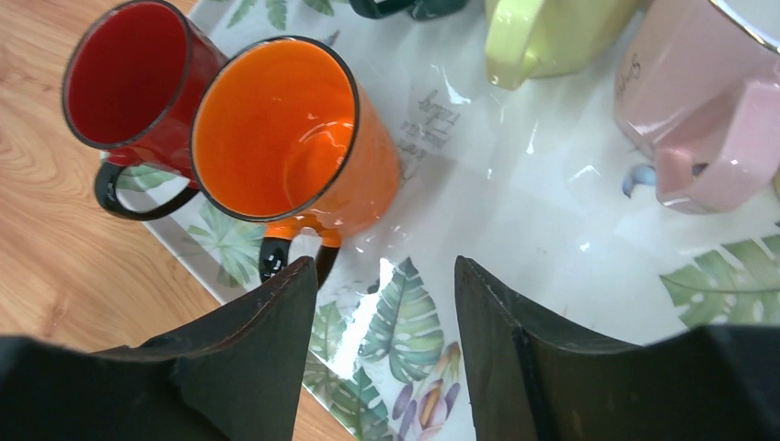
Prompt: With the camera turning rightward, would whatever is at the centre of the current view leave the shot earlier or later than the leaf-print tray near x=526, y=195?
A) later
B) earlier
Response: B)

Prompt: Suppose the handle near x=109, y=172 leans over sideways onto the orange mug. Which side of the handle should be propped, right or left, camera's view?
A) right
B) left
Response: A)

Prompt: With zero at the image's left edge, would a horizontal ruler reading at the handle exceed one at the orange mug?
A) no
B) yes
Response: A)

Prompt: Pulling the leaf-print tray near x=526, y=195 toward the side edge of the photo it's farthest from: right or left?
A) right
B) left
Response: B)

